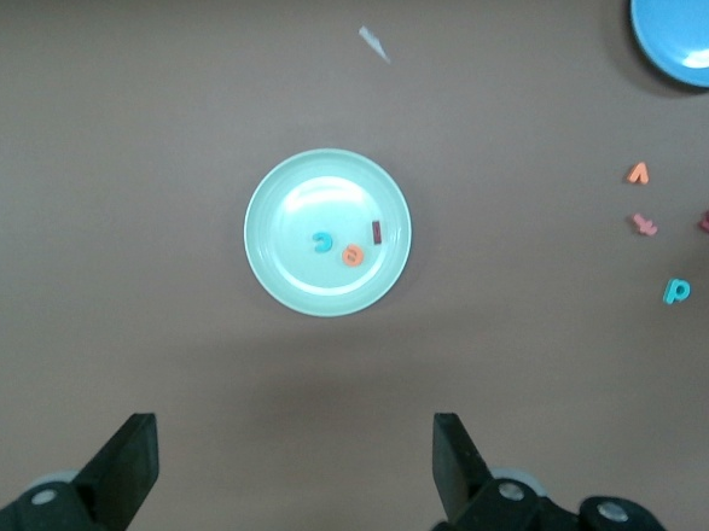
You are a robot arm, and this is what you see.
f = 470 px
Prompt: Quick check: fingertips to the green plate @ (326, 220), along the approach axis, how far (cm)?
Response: 41 cm

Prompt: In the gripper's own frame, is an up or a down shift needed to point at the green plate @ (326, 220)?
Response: up

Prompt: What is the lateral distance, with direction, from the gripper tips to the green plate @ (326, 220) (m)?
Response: right 0.01 m

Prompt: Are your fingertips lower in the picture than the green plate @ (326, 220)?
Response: yes

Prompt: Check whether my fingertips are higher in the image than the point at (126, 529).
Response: yes

